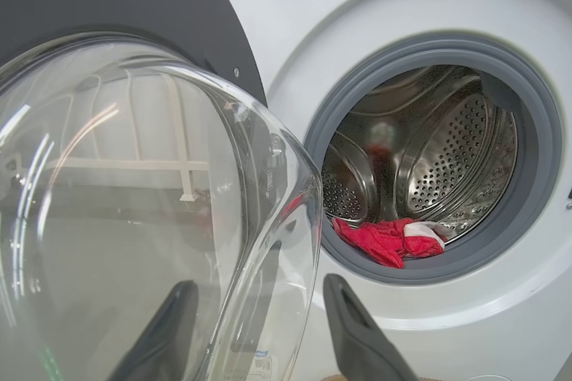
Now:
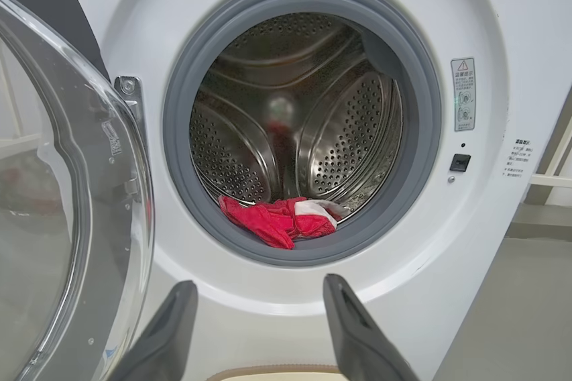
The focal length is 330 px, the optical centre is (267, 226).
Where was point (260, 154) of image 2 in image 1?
[360, 175]
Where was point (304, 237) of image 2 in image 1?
[413, 256]
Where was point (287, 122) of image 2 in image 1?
[388, 145]
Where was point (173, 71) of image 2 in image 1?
[312, 118]
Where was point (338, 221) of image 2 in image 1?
[445, 242]
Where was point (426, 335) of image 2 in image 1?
[536, 357]
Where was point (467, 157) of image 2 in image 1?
out of view
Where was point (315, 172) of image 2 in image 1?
[413, 190]
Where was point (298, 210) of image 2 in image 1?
[407, 232]
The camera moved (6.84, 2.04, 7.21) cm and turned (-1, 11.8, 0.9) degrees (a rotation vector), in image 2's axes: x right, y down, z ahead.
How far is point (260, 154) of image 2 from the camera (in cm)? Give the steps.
Same point in image 1: (360, 175)
Lens distortion: small
Corrected for the turn = (360, 175) rotated by (1, -11.8, -0.9) degrees = (289, 170)
Shift in x = 289 − 260 = 29 px
Pixels from centre = 289 − 267 = 22 px
Depth = (focal length × move right − pixels from centre × move ahead) ÷ shift = (330 × 6.84 − 22 × 7.21) ÷ 29 = (2257.2 − 158.62) ÷ 29 = 2098.58 ÷ 29 = 72.4 cm
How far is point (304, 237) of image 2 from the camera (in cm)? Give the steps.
Same point in image 1: (413, 256)
Lens distortion: small
Corrected for the turn = (413, 256) rotated by (1, -11.8, -0.9) degrees = (338, 247)
Shift in x = 338 − 304 = 34 px
Pixels from centre = 338 − 267 = 71 px
Depth = (focal length × move right − pixels from centre × move ahead) ÷ shift = (330 × 6.84 − 71 × 7.21) ÷ 34 = (2257.2 − 511.91) ÷ 34 = 1745.29 ÷ 34 = 51.3 cm
